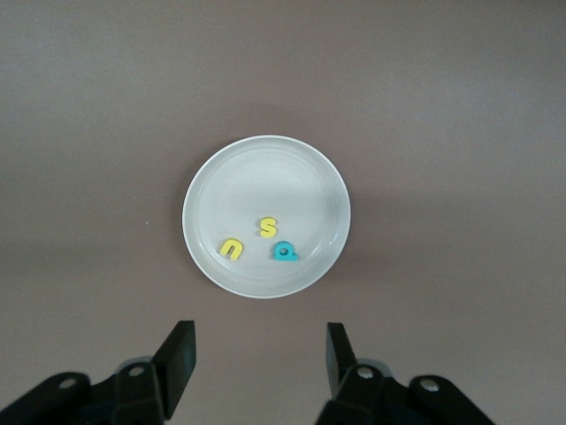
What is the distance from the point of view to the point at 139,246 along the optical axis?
0.408m

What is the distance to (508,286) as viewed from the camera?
1.692 ft

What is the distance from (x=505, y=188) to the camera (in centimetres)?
47.4

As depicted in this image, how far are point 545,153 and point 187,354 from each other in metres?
0.537

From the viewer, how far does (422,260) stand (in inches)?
18.87

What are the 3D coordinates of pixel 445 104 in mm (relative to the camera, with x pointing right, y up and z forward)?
(202, 138, 430)

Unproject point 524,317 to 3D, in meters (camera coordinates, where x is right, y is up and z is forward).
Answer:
(0.379, -0.164, 0.536)

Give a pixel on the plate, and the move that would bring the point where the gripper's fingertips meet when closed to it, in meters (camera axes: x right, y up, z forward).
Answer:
(265, 173), offset (-0.012, 0.108, 0.243)

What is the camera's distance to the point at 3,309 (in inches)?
15.71

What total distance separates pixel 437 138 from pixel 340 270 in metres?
0.213

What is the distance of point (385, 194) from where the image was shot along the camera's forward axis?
44.6 cm

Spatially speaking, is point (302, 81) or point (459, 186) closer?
point (302, 81)

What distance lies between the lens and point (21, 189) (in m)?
0.371

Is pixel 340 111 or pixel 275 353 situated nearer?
pixel 340 111

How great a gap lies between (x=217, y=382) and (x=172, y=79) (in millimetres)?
395

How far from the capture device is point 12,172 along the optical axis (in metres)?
0.366

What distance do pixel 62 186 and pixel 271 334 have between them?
1.031ft

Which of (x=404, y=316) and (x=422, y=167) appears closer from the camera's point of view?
(x=422, y=167)
